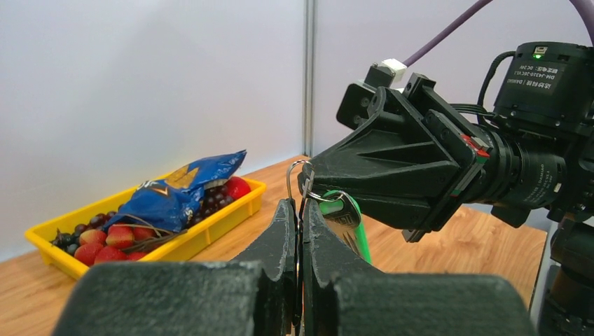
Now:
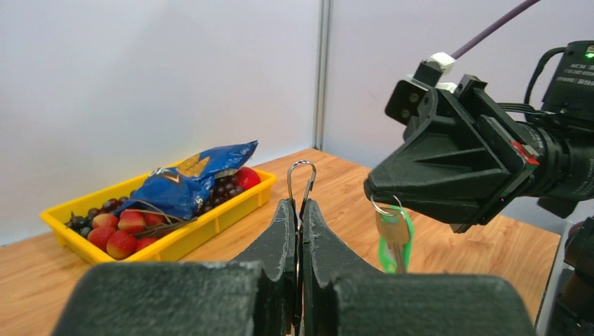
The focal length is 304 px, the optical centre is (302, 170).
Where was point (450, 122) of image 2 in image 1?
moved
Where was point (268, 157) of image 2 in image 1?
[257, 166]
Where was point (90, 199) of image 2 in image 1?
[77, 215]
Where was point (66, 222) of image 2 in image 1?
[51, 240]
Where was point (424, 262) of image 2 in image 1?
[415, 264]
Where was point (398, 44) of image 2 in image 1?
[383, 50]
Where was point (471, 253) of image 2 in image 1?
[462, 253]
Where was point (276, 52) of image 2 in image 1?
[262, 61]
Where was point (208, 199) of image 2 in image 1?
[198, 210]
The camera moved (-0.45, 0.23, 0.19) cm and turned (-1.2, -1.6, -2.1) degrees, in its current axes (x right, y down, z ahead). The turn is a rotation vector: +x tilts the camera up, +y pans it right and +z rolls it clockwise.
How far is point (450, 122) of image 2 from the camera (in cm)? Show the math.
In image 1: it moved, so can't triangulate
Depth by eye ≈ 21.6 cm
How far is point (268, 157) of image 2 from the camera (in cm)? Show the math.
In image 1: (257, 166)
Lens distortion: small
With the camera's turn undone = (257, 166) rotated by (1.2, 1.6, 2.1) degrees = (266, 158)
Shift in x = 266 - 268 = -2 px, too small to triangulate
Depth by eye ≈ 96.7 cm
